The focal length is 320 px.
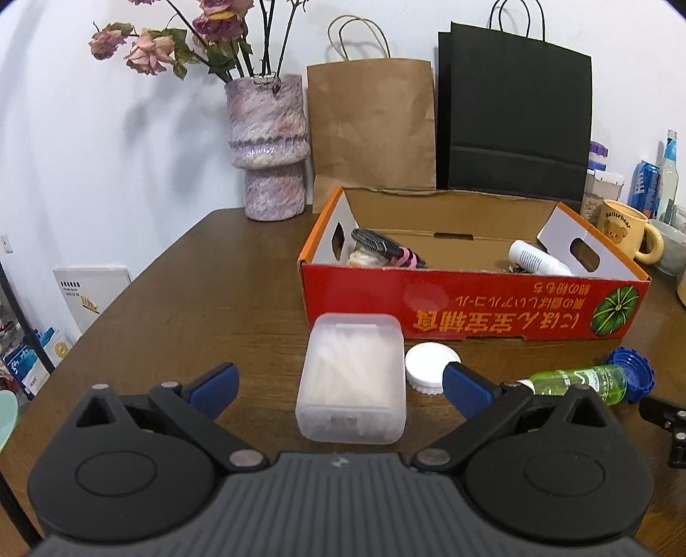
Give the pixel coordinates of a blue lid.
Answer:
(635, 373)

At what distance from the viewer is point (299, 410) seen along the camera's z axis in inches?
6.78

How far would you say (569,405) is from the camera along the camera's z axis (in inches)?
2.81

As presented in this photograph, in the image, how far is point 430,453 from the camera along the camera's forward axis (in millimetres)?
61

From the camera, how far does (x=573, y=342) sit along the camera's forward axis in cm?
24.3

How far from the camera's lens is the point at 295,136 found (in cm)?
46.2

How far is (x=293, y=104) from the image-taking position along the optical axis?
1.433ft

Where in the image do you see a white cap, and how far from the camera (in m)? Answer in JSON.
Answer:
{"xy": [431, 364], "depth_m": 0.220}

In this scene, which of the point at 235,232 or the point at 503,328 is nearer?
the point at 503,328

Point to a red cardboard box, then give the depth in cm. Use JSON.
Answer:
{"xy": [472, 306], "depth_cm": 23.8}

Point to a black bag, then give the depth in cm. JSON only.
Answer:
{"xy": [519, 112], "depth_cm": 38.3}

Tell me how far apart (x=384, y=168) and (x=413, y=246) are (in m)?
0.156

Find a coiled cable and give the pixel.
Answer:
(382, 249)

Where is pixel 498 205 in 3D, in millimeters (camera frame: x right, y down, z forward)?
(227, -117, 411)

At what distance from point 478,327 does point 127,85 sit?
0.817m

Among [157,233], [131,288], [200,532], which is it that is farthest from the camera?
[157,233]

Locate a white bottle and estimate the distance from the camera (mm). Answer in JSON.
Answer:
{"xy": [536, 257], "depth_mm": 304}

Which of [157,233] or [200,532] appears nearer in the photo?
[200,532]

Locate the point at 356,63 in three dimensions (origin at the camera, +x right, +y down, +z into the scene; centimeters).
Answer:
(2.6, -36.3, 43.0)

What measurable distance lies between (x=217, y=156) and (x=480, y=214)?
510 millimetres

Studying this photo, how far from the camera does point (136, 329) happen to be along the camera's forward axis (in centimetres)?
29.1

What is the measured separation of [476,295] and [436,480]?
20.1cm

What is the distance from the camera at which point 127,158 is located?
0.595 m
